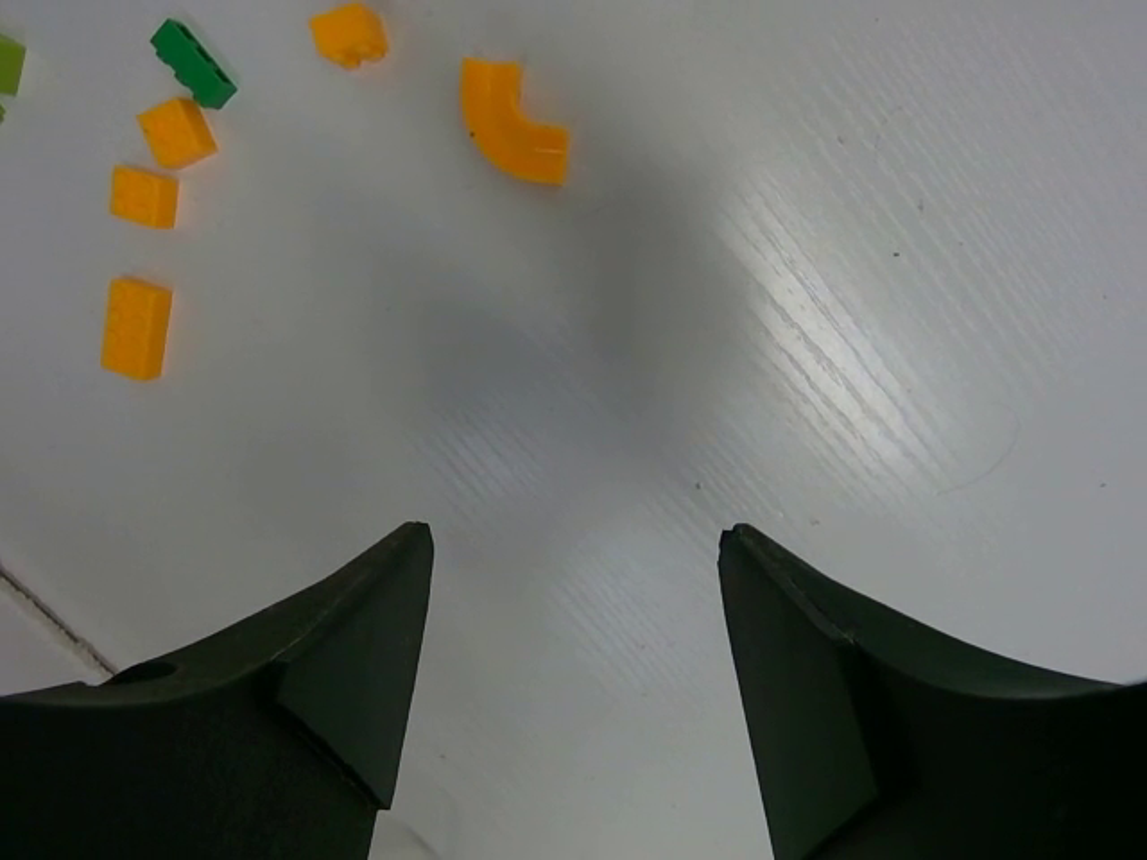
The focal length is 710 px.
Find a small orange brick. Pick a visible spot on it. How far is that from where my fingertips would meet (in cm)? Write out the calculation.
Where the fingertips would meet: pixel (573, 541), depth ≈ 14.9 cm
Small orange brick: pixel (176, 129), depth ≈ 21.5 cm
Ahead = object depth - fingertip depth = 21.5 - 14.9 = 6.6 cm
Right of the fingertips ≈ -12.4 cm
Down from the fingertips ≈ -11.7 cm
Straight-line distance = sqrt(ahead^2 + right^2 + down^2) = sqrt(6.6^2 + (-12.4)^2 + (-11.7)^2) = 18.3 cm
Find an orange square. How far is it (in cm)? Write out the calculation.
Position in the image: (146, 197)
Edge pixels: (137, 222), (149, 173)
Size in pixels = sqrt((149 - 137)^2 + (222 - 173)^2) = 50 px
True size ≈ 1.6 cm
Distance = focal length * true size / size in pixels = 710 * 1.6 / 50 = 22.7 cm
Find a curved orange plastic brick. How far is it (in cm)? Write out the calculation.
Position in the image: (531, 151)
Edge pixels: (464, 59), (554, 183)
Size in pixels = sqrt((554 - 464)^2 + (183 - 59)^2) = 153 px
True size ≈ 4.3 cm
Distance = focal length * true size / size in pixels = 710 * 4.3 / 153 = 20.0 cm
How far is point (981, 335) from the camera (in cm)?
21.4
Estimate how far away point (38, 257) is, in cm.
24.0
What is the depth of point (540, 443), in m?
0.24
